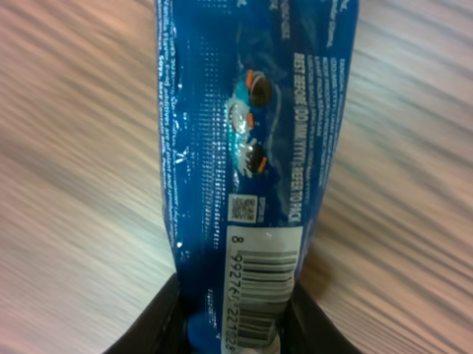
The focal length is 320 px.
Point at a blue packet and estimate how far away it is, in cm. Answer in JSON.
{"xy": [254, 53], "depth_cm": 6.2}
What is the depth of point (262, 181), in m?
0.07
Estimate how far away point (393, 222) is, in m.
0.11
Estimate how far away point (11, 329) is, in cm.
15.1
